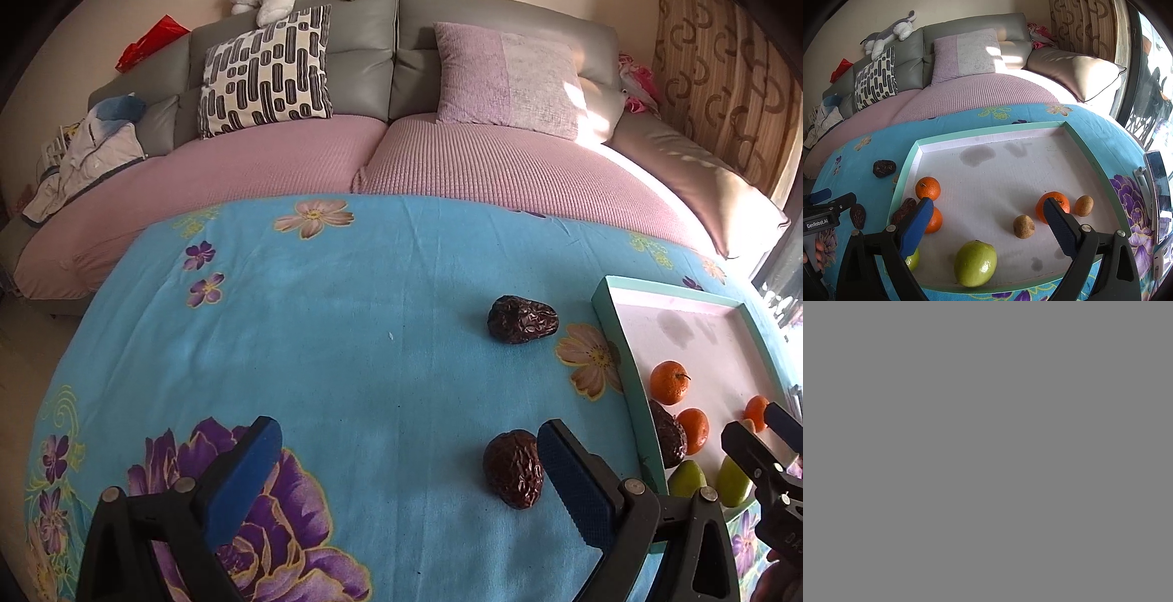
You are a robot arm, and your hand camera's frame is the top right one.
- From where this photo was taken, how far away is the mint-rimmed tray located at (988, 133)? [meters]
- 0.25 m
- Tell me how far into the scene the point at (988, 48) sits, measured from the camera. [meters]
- 0.59 m
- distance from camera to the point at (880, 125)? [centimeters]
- 46 cm
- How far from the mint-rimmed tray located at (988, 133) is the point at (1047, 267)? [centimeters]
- 22 cm
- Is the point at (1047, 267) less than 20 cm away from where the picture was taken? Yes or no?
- Yes
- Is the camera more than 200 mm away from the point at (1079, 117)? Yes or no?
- Yes
